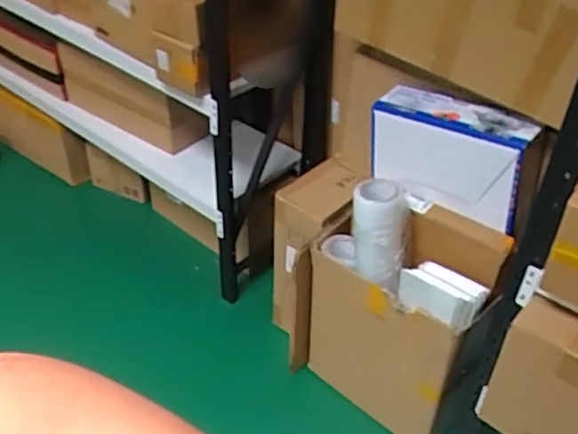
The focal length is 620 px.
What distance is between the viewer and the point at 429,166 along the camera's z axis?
135.8cm

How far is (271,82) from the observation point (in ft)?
5.572

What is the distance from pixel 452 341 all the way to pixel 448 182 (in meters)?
0.344

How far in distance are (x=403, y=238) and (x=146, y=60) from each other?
821 millimetres

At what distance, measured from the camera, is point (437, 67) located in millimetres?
1329

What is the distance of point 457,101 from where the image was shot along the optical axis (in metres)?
1.334

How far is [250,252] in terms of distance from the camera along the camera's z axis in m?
2.019

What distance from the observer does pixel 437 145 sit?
4.273 feet

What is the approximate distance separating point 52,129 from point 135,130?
384 millimetres

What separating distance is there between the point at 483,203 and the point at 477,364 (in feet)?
1.126

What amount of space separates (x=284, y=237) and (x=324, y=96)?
456 millimetres

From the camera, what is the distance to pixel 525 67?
120.7cm

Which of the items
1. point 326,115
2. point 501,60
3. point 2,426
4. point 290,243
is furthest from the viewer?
point 326,115

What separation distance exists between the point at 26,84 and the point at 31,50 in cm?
24.6

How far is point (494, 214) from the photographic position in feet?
4.280

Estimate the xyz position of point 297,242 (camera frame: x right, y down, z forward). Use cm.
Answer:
(2.4, 7.2, 174.8)

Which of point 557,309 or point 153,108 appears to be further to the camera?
point 153,108

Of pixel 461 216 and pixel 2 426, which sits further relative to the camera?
pixel 461 216

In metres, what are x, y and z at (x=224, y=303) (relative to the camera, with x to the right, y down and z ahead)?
(-0.218, 0.294, 2.094)

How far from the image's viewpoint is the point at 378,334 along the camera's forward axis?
1.493 metres

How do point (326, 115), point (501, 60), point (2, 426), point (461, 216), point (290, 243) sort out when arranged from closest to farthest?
point (2, 426) → point (501, 60) → point (461, 216) → point (290, 243) → point (326, 115)

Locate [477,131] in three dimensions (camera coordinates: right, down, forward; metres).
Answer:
(0.386, -0.175, 1.262)
